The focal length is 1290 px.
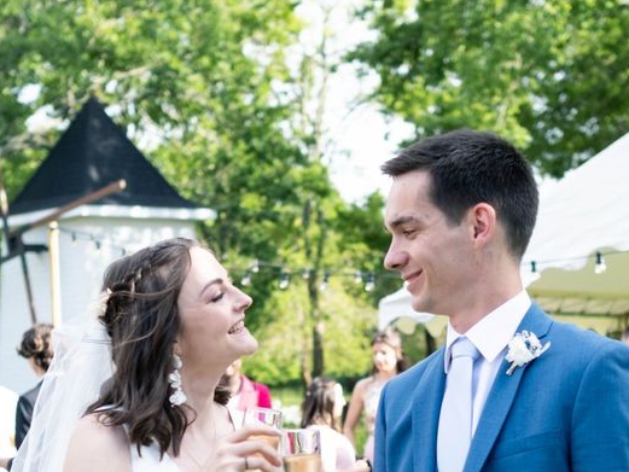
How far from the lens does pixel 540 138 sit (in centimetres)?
2631

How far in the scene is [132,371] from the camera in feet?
11.7

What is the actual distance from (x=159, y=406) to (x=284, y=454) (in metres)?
0.71

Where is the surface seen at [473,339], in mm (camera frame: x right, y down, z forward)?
(338, 220, 2744)

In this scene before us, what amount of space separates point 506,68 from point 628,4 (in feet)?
12.3

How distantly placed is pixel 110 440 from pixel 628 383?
4.75ft

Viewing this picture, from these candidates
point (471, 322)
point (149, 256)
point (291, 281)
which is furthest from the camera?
point (291, 281)

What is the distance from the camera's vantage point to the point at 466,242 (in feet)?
8.97

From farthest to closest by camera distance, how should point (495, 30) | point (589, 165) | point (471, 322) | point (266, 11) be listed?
point (266, 11)
point (495, 30)
point (589, 165)
point (471, 322)

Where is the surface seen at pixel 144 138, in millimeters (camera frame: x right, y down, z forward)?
(-4722, -2713, 35800)

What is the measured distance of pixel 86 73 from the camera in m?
28.1

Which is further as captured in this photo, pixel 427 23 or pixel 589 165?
pixel 427 23

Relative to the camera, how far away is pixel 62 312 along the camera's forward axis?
1056 inches

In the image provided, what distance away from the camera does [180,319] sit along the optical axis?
3587mm

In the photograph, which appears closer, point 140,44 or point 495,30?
point 495,30

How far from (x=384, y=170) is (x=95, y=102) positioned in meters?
25.6

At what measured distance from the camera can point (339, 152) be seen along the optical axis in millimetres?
35813

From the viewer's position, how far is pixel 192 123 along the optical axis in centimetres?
3352

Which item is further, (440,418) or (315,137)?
(315,137)

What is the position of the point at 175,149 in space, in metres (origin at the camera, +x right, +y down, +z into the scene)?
(-3.71, -2.32, 34.49)

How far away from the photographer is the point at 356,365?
46.2m

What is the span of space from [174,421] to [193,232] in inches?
941

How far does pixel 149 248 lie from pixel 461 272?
1300 millimetres
